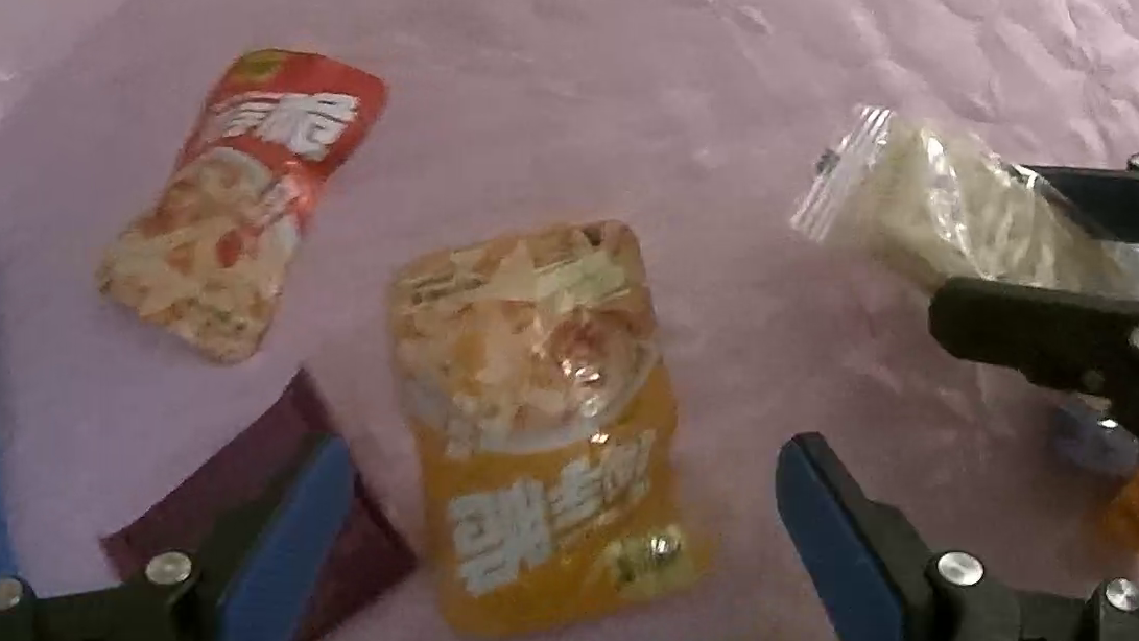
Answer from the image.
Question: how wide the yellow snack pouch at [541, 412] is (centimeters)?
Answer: 5.5 centimeters, roughly.

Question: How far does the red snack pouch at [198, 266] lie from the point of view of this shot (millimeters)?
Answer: About 143 millimeters from the camera.

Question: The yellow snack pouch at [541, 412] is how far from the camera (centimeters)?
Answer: I'd say 12.8 centimeters.

